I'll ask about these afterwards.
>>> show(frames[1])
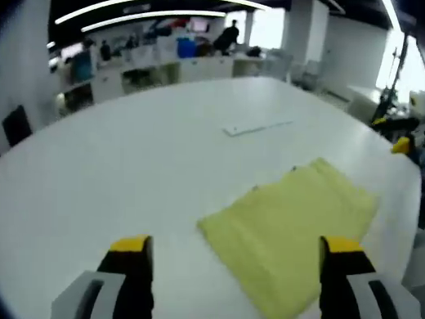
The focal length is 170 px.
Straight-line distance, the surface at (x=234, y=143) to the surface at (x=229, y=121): 12.8 centimetres.
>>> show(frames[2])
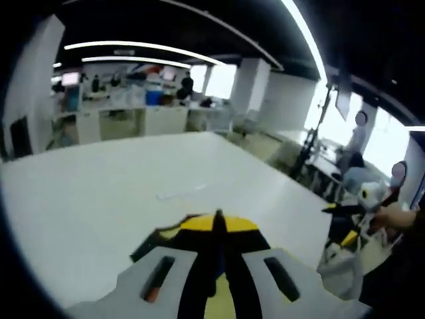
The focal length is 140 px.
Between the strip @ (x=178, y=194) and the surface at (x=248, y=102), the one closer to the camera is the strip @ (x=178, y=194).
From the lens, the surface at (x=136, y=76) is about 420.4 centimetres away.
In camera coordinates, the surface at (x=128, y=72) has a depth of 398.3 centimetres.
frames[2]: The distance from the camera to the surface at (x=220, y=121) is 270.4 centimetres.
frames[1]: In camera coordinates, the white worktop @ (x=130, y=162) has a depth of 39.5 centimetres.
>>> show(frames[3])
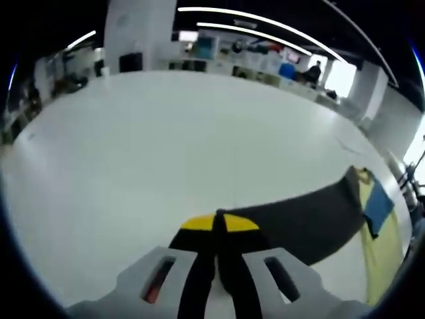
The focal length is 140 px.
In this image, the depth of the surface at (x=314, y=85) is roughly 196.1 centimetres.
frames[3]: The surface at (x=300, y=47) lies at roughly 336.9 centimetres from the camera.
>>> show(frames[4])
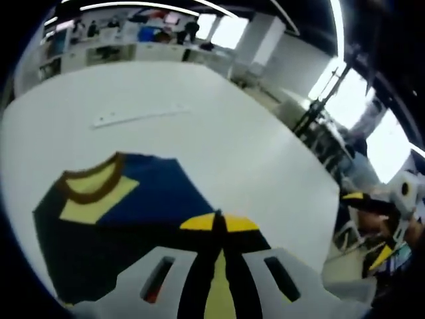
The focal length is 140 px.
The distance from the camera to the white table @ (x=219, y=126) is 39.6 centimetres.
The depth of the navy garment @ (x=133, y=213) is 16.1 centimetres.
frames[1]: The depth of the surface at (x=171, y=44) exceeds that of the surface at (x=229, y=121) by 134.4 centimetres.
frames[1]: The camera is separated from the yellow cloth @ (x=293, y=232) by 24.9 centimetres.
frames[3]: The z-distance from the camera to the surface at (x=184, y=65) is 241.7 centimetres.
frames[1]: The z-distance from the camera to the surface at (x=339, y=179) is 33.7 centimetres.
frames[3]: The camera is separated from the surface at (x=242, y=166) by 22.1 centimetres.
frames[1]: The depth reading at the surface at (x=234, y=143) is 45.7 centimetres.
